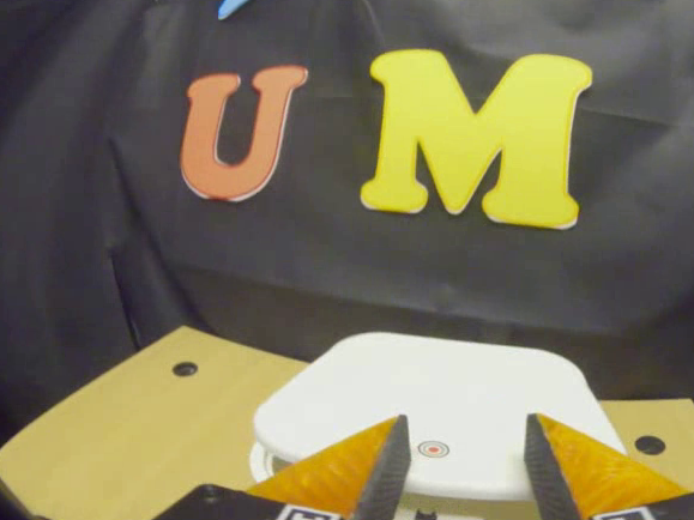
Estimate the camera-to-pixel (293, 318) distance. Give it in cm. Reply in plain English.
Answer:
The z-distance from the camera to pixel (293, 318) is 71.8 centimetres.
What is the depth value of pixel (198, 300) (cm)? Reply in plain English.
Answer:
The distance between the lens and pixel (198, 300) is 82.5 centimetres.
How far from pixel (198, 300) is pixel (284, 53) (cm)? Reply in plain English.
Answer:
Straight-line distance, pixel (284, 53) to pixel (198, 300): 60.5 centimetres.
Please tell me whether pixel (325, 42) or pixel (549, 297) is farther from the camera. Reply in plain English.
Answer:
For pixel (325, 42) versus pixel (549, 297), the deeper object is pixel (325, 42).
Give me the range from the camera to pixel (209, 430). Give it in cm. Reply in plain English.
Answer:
The camera sees pixel (209, 430) at a depth of 53.5 centimetres.
